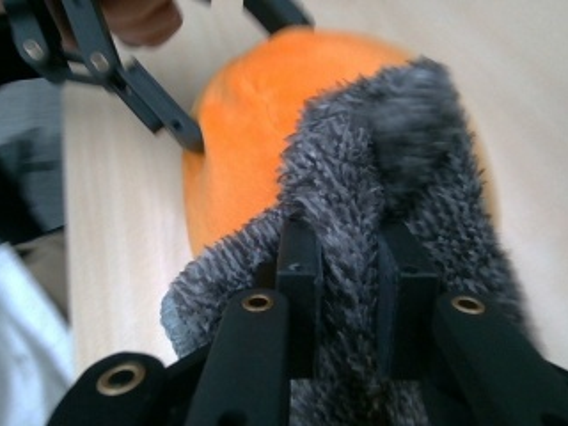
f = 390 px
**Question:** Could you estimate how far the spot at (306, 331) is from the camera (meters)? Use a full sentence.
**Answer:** The spot at (306, 331) has a depth from the camera of 0.072 m.

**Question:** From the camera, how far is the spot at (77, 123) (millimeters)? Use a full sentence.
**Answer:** The depth of the spot at (77, 123) is 301 mm.

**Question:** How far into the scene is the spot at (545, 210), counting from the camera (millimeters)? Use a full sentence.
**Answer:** The spot at (545, 210) lies at roughly 195 mm from the camera.

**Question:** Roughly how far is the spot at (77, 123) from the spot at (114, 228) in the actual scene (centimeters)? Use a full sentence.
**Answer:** In the real scene, the spot at (77, 123) and the spot at (114, 228) are separated by 11.3 cm, point to point.

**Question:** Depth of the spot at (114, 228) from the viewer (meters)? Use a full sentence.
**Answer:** The depth of the spot at (114, 228) is 0.239 m.

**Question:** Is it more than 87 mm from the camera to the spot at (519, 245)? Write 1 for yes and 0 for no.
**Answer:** 1

